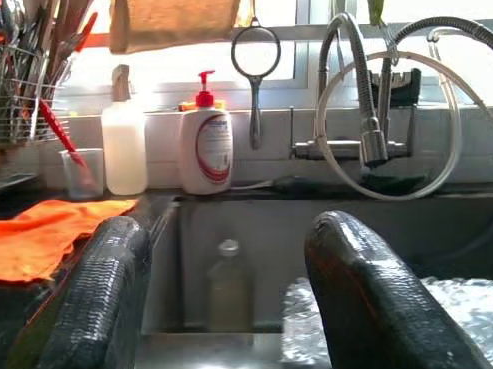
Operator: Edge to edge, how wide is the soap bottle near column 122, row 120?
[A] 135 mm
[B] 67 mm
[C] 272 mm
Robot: [B]
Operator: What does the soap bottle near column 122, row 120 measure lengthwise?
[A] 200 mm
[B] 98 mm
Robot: [A]
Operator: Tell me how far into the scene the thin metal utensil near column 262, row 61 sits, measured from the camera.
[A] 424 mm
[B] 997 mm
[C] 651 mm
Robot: [C]
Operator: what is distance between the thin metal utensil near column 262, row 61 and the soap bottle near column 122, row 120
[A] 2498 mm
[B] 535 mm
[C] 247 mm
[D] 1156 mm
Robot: [C]
